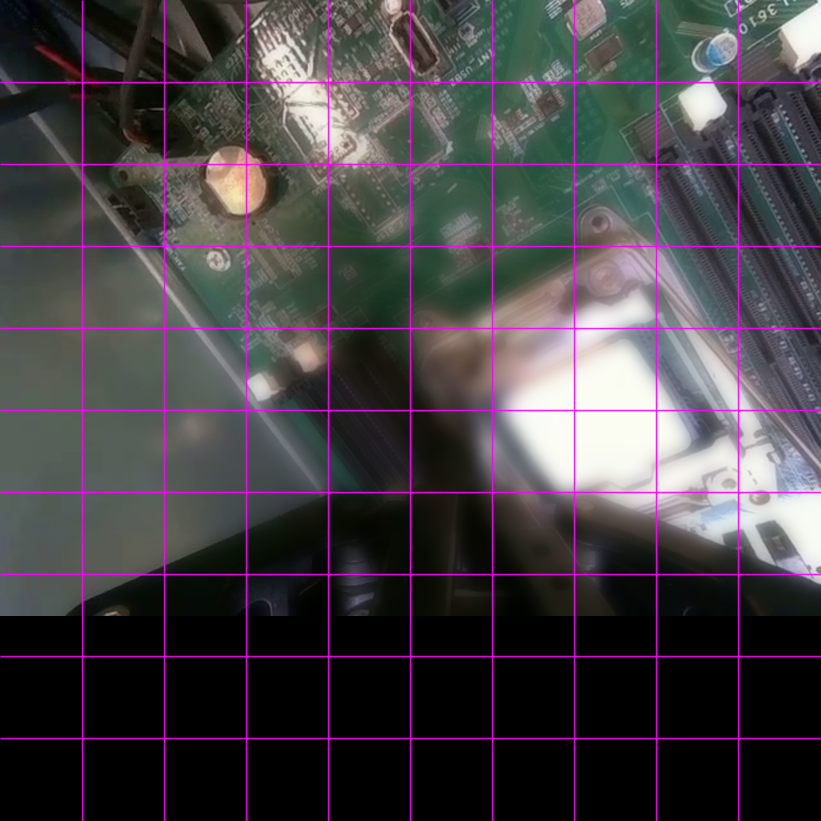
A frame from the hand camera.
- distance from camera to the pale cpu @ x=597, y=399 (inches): 5
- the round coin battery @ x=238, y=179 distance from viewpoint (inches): 6
